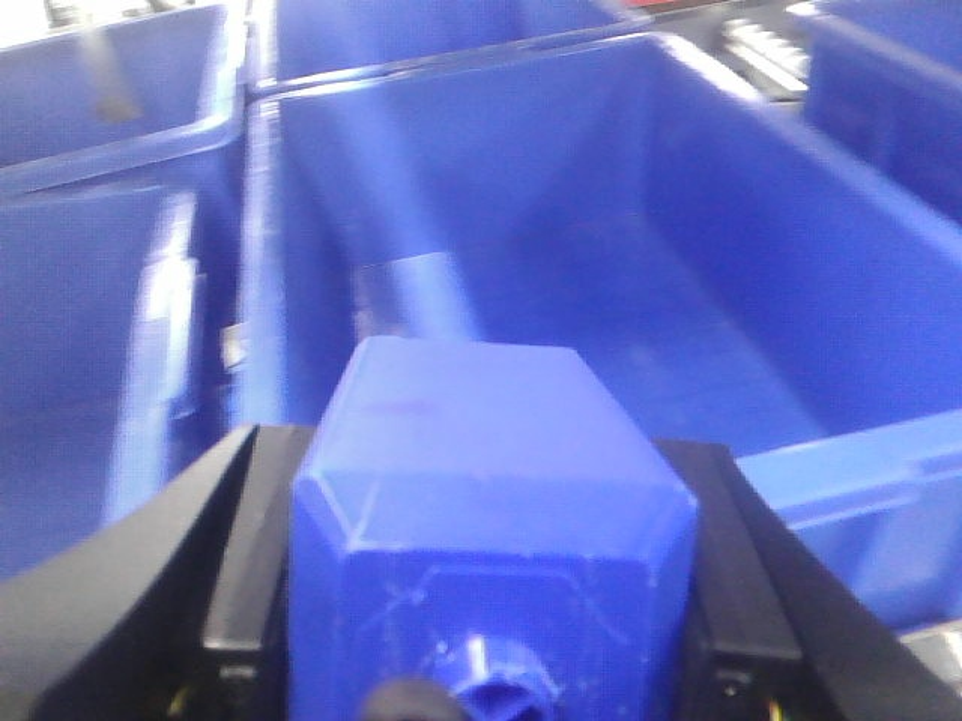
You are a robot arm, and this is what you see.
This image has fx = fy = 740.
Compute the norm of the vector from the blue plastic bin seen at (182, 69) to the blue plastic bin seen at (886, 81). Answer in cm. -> 65.4
